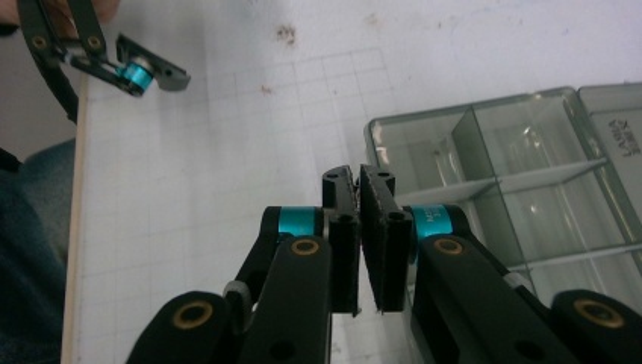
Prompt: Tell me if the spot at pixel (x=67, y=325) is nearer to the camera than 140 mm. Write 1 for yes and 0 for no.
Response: 0

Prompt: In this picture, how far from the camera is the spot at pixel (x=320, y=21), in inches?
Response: 10.9 in

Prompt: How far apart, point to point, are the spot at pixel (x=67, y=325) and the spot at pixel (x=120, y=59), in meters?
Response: 0.172 m

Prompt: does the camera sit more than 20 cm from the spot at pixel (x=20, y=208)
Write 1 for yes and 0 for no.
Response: 1

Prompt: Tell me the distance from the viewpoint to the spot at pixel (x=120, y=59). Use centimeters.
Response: 18.2 cm

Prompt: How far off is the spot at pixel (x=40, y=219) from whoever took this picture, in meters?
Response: 0.308 m

